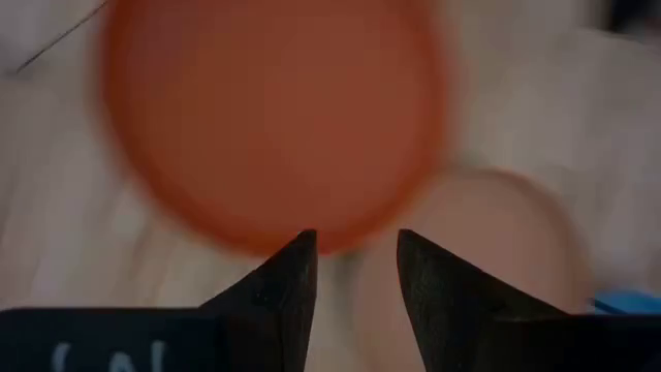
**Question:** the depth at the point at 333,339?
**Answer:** 0.246 m.

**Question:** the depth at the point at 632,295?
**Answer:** 0.339 m.

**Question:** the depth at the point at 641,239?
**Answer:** 0.357 m.

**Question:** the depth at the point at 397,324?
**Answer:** 0.240 m.

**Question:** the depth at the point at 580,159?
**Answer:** 0.330 m.

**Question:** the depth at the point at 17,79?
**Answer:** 0.224 m.

